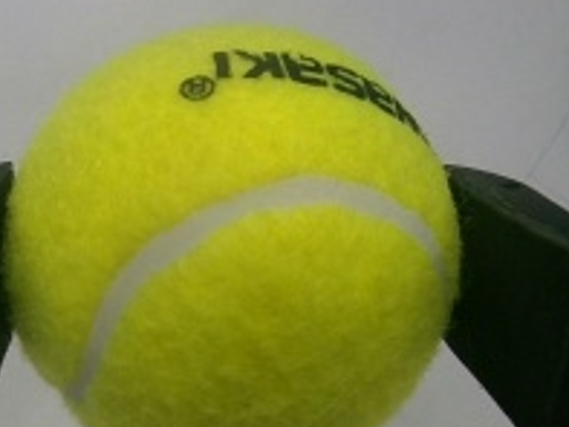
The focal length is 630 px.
Distance (the point at (44, 96), the point at (426, 67)) (millimetres)	146
camera-to-point at (495, 10) distance (millimetres)	280
straight-line distance the point at (174, 376) to the point at (495, 10) (millimetres)	256
the point at (220, 90) camera distance (millimetres)	66
distant one of the point at (426, 67), the point at (119, 347)	point at (426, 67)
far object the point at (301, 399) vs the point at (44, 96)	point at (44, 96)
range to the point at (174, 376) (millimetres)	64
true distance the point at (119, 347) to the point at (220, 90) (millimetres)	29
